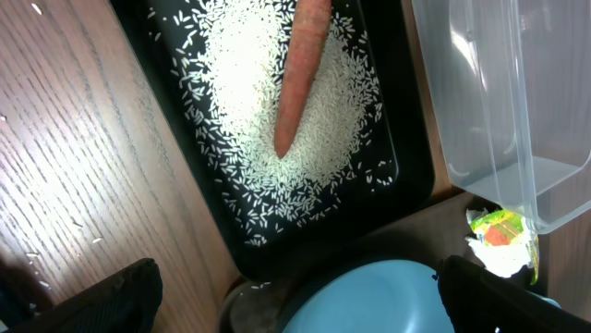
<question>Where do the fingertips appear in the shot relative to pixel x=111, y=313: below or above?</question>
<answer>Above.</answer>
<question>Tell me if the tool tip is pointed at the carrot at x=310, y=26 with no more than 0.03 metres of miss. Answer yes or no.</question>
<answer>No.</answer>
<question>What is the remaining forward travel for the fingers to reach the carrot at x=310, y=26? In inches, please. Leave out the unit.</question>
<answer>6.6</answer>
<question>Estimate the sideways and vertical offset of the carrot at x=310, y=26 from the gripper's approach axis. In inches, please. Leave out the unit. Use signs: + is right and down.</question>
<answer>0.4, -2.7</answer>
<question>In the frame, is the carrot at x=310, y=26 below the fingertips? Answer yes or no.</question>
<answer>No.</answer>
